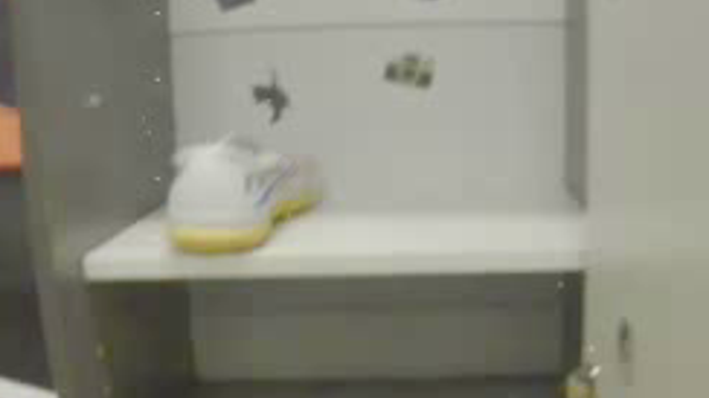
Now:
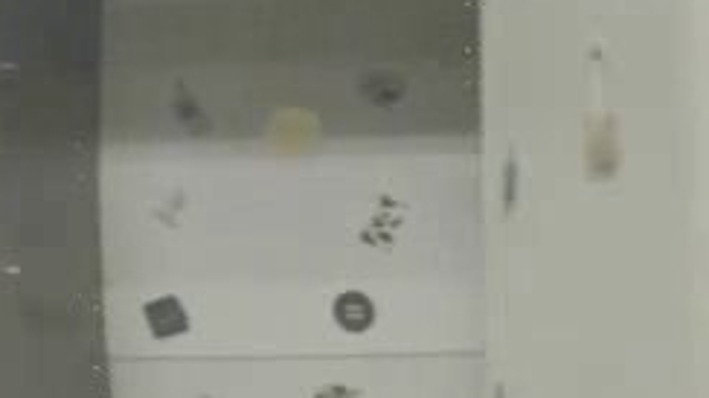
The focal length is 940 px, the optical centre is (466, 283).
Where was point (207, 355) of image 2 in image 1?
[274, 25]
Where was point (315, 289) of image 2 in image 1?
out of view
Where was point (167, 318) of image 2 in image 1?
out of view
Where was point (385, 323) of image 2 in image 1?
out of view
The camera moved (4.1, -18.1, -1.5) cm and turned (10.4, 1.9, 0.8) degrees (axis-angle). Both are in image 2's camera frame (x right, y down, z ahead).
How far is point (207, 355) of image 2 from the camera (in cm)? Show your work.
Same point in image 1: (274, 25)
Lens distortion: too large to triangulate
Depth by eye: about 82.4 cm
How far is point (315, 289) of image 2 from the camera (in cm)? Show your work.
Same point in image 1: out of view, so can't triangulate
Depth by eye: about 82.9 cm
